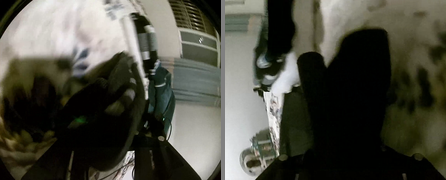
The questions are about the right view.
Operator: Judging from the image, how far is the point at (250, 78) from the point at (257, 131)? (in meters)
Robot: 0.78 meters
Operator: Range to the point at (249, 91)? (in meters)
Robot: 1.39 meters
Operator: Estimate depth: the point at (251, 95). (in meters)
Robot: 1.41 meters
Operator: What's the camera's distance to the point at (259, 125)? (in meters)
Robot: 1.45 meters
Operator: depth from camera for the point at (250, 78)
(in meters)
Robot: 1.43 meters
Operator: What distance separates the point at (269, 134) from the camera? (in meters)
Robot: 1.44 meters
